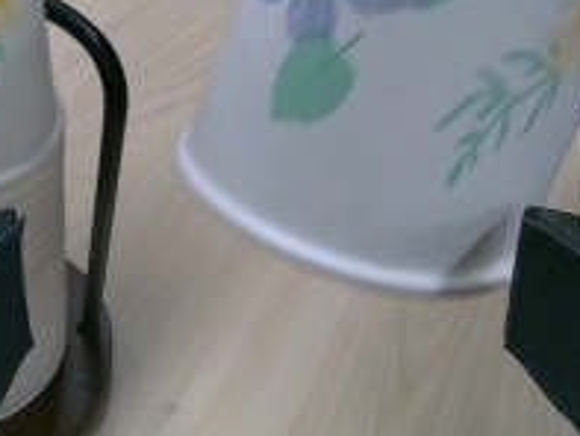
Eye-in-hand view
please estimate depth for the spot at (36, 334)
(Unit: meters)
Approximately 0.189 meters.
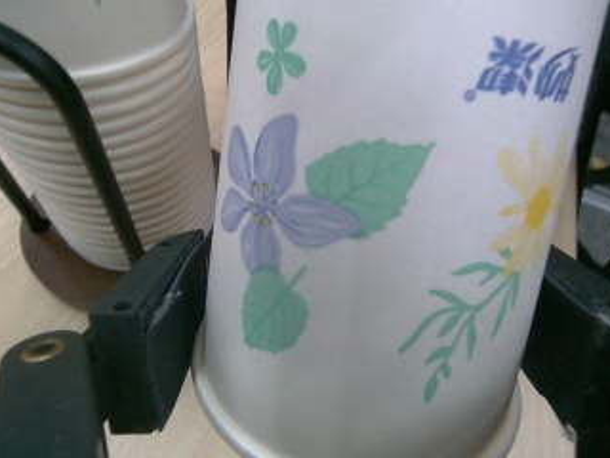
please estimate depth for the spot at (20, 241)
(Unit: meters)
Approximately 0.187 meters.
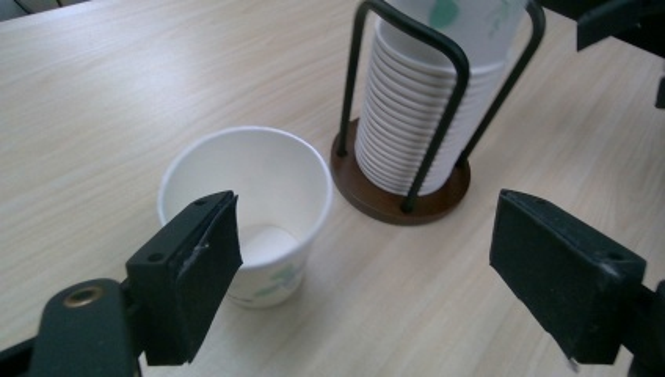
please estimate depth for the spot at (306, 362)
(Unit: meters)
Approximately 0.180 meters.
